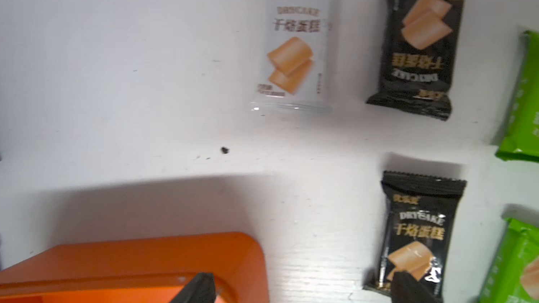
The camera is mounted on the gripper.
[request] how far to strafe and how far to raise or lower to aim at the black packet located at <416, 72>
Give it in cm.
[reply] right: 7.1, then up: 5.9
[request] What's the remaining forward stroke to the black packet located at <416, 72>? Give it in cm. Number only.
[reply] 9.2
